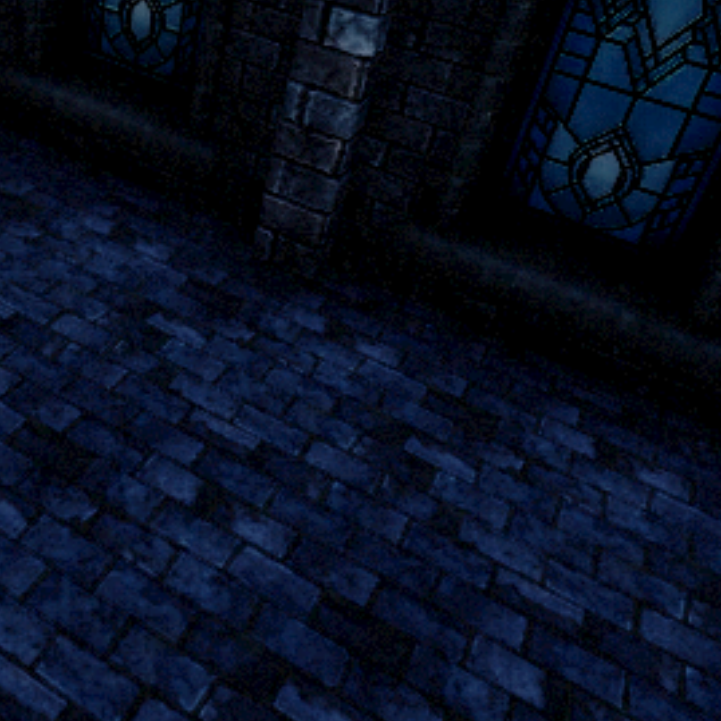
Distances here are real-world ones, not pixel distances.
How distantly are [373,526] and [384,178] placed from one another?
2.08 metres

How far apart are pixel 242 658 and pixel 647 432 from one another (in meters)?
2.67

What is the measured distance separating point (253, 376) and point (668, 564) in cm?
203

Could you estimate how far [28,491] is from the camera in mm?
3603

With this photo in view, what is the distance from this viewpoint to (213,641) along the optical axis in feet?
11.1

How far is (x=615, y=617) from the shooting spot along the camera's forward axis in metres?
4.05

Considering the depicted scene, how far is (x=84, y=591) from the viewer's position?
3360 mm

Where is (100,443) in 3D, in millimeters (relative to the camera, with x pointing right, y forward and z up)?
(-1199, 3913, -372)

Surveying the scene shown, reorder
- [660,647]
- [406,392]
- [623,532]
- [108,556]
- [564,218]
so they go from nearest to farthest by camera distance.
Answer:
[108,556], [660,647], [623,532], [406,392], [564,218]

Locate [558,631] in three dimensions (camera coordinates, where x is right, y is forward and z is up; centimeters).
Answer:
(73, 391, -102)

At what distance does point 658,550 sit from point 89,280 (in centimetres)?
312

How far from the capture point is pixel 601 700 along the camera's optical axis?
12.2ft

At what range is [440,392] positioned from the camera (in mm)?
4870

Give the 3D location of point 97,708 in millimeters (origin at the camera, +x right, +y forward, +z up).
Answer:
(-912, 3065, -1155)

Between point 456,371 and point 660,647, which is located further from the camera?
point 456,371

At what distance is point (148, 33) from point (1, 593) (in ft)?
12.2

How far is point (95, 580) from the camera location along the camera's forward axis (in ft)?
11.2

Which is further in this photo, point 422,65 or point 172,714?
point 422,65

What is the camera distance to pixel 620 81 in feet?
15.2

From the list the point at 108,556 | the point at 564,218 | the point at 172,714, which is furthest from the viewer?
the point at 564,218

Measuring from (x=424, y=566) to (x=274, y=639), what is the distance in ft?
2.54

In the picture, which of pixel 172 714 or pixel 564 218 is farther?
pixel 564 218

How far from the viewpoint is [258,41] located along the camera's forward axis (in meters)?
4.87
